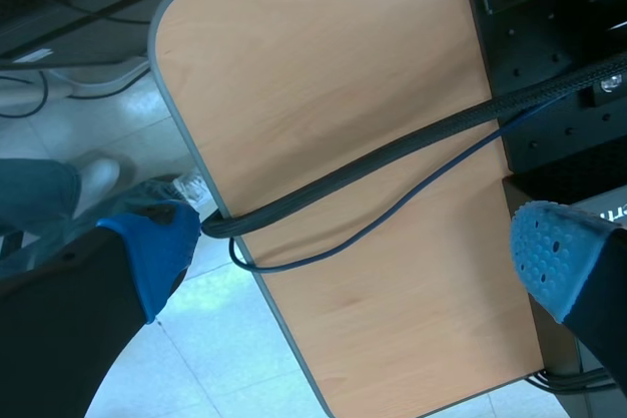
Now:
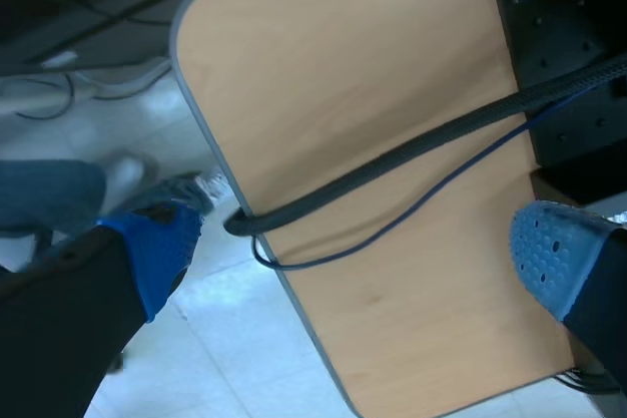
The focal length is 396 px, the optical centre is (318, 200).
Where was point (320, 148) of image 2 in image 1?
[298, 151]
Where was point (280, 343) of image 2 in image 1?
[258, 348]
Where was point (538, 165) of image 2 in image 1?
[510, 172]
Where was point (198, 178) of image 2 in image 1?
[176, 181]
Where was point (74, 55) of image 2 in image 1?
[49, 52]
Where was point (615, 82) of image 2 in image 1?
[581, 93]
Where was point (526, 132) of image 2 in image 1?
[499, 139]
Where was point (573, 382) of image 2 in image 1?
[542, 383]
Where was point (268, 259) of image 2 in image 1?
[246, 261]
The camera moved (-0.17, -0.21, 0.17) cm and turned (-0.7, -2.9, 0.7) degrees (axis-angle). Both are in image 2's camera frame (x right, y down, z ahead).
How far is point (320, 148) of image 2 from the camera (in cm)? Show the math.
Match in image 1: (298, 151)
Lens distortion: small
Corrected for the turn = (298, 151) rotated by (0.7, 2.9, -0.7) degrees = (317, 146)
Parallax in x = 317 - 320 = -3 px, too small to triangulate
Depth by eye ≈ 31.9 cm
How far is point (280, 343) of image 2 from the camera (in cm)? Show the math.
Match in image 1: (258, 348)
Lens distortion: small
Corrected for the turn = (258, 348) rotated by (0.7, 2.9, -0.7) degrees = (280, 342)
Parallax in y = 342 - 343 = -1 px, too small to triangulate
Depth by eye ≈ 128.1 cm
